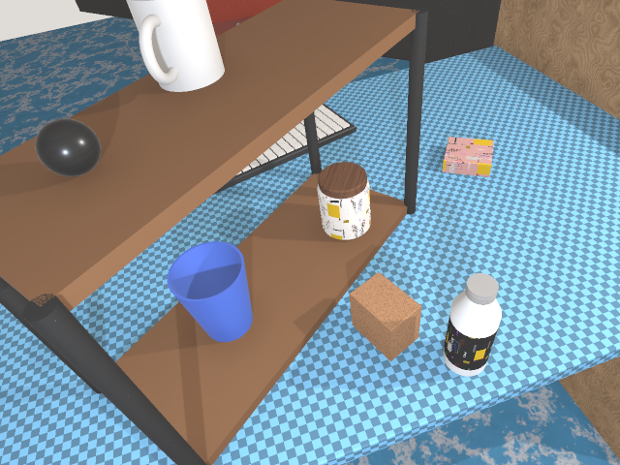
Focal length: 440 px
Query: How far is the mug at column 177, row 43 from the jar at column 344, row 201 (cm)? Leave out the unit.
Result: 30.1
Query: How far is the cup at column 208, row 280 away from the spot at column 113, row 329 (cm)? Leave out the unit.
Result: 17.1
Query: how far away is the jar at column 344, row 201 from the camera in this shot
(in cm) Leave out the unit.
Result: 60.9
